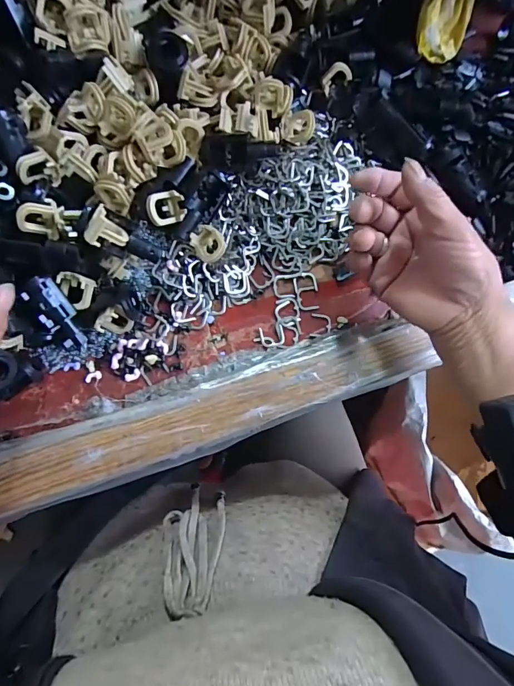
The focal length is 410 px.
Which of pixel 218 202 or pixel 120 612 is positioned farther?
pixel 218 202

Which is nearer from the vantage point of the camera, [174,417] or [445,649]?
[445,649]

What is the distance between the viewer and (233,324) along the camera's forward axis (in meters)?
0.321

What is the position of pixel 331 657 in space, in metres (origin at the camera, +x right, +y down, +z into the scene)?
(0.027, 0.112, 0.147)

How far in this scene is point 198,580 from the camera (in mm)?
252

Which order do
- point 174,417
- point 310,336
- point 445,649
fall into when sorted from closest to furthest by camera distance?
point 445,649 → point 174,417 → point 310,336

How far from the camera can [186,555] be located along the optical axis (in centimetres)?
26.4

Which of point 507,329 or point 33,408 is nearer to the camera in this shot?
point 507,329

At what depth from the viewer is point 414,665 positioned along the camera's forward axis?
144 millimetres

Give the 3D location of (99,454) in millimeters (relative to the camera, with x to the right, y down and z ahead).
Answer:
(-108, 76, 281)

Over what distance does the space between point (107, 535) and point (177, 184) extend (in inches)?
11.01

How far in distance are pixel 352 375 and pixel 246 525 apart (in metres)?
0.134

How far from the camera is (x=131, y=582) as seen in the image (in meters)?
0.265

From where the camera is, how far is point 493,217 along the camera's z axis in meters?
0.338

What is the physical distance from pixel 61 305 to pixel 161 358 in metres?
0.078

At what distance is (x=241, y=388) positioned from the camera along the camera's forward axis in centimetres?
30.1

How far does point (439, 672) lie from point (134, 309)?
9.83 inches

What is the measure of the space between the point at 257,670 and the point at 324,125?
35.7 centimetres

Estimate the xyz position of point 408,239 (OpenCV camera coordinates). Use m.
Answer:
(0.103, -0.071, 0.280)

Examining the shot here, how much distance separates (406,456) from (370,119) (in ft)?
1.566

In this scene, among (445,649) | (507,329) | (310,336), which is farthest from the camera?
(310,336)

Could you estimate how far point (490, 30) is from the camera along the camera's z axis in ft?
1.243

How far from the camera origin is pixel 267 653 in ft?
0.495
